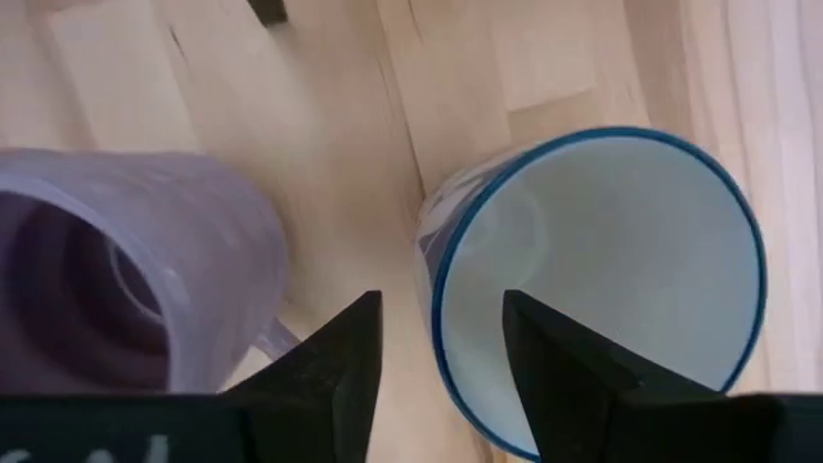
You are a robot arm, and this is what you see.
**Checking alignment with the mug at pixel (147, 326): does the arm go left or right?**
Left

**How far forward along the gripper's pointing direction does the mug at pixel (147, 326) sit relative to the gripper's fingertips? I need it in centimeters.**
5.5 cm

